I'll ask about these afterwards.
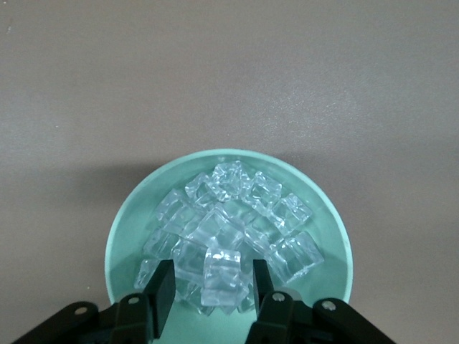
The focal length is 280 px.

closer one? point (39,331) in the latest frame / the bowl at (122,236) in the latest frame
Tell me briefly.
Looks like point (39,331) in the latest frame.

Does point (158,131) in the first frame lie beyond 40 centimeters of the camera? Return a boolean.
false

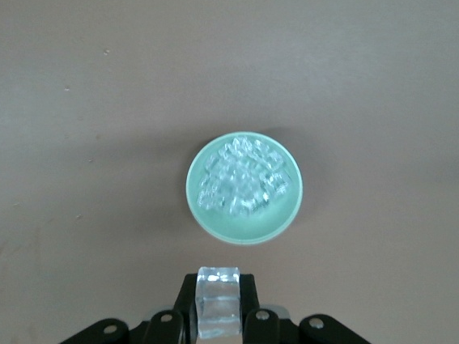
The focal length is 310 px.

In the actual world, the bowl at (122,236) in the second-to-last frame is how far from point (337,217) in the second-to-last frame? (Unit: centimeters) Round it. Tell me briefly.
My estimate is 12 centimeters.

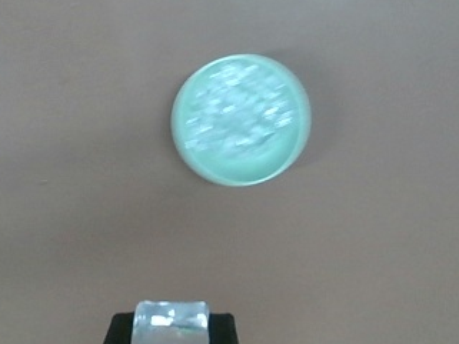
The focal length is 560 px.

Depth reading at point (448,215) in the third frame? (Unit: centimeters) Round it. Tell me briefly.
The depth is 64 centimeters.

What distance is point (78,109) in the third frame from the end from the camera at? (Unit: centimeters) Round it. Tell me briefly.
I'd estimate 20 centimeters.

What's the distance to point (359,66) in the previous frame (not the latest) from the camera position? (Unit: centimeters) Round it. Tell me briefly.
Somewhere near 37 centimeters.

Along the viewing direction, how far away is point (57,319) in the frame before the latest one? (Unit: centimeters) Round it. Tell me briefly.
That's 49 centimeters.

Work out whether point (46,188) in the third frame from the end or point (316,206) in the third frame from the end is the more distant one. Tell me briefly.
Looks like point (46,188) in the third frame from the end.

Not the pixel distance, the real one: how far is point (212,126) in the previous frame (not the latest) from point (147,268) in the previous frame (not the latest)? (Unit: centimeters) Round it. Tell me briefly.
About 23 centimeters apart.

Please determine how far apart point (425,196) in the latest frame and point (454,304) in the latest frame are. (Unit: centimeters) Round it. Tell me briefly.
Around 14 centimeters, point to point.

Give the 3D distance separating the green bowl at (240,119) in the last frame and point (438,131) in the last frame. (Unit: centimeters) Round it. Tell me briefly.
Around 22 centimeters.

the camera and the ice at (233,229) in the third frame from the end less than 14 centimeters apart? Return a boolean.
false

